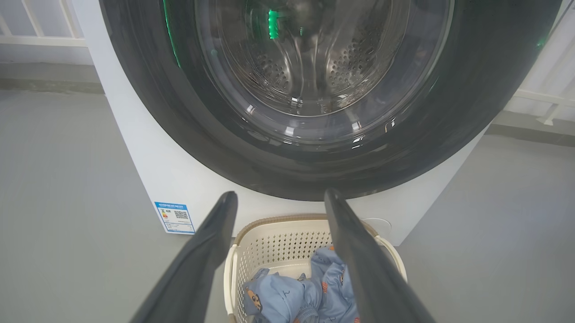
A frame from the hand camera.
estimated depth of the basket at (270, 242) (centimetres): 46.0
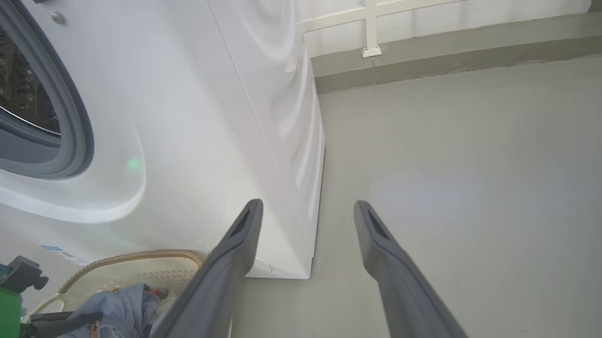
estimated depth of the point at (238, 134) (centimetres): 19.2
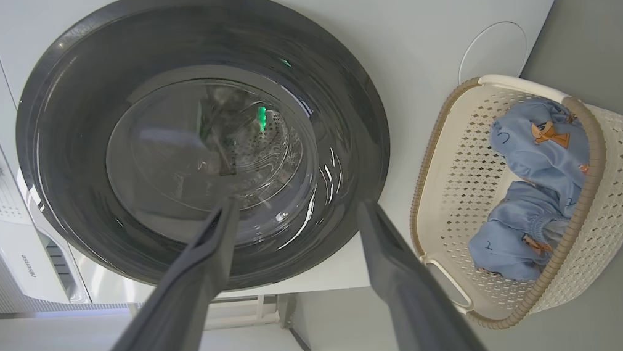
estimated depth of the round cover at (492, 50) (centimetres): 40.1
